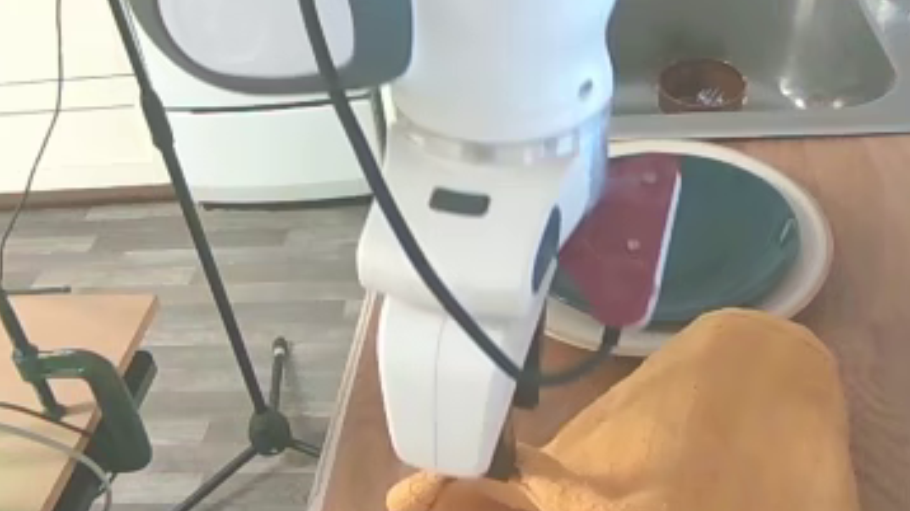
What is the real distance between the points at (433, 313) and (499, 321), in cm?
2.4
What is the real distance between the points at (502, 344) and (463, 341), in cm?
1.4
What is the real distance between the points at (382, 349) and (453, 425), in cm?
3.8
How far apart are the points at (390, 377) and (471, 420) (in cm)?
3.3
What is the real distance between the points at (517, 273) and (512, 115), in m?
0.056
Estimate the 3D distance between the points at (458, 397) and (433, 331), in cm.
2.6
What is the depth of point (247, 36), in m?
0.338
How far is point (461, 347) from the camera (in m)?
0.352
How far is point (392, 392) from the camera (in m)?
0.366
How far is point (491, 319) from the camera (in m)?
0.354
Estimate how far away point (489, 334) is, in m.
0.351
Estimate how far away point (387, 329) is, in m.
0.360
